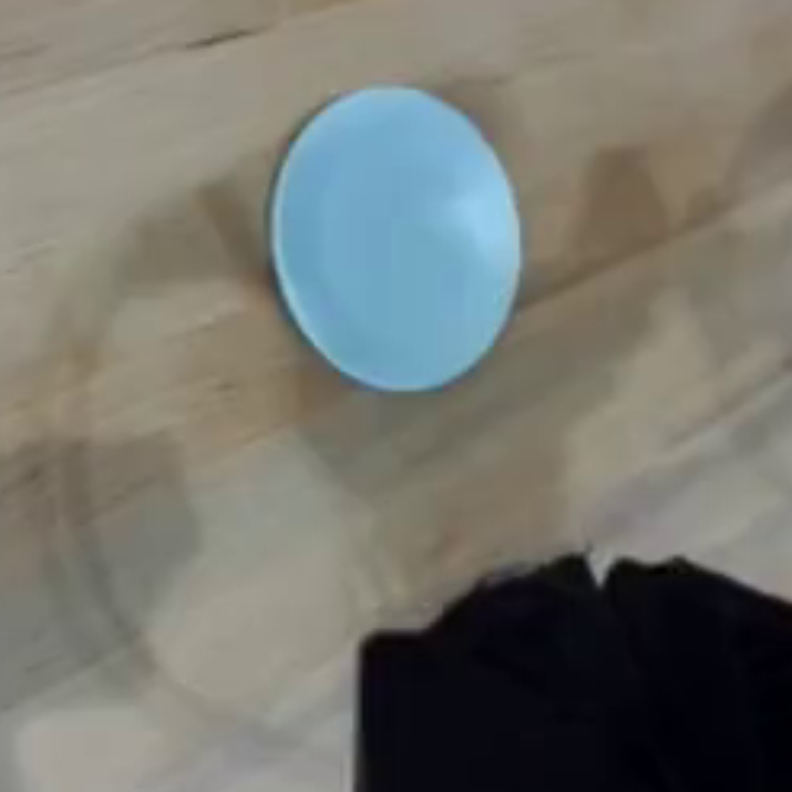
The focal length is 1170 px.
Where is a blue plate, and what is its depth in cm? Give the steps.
Location: (392, 210)
Opposite edges: (394, 88), (394, 389)
Span in pixels = 389 - 88 = 301 px
Physical span ≈ 11.4 cm
Distance = focal length × physical span / span in pixels = 1170 × 11.4 / 301 = 44.3 cm
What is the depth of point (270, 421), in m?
0.432
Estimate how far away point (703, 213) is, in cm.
54.6
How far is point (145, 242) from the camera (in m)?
0.403
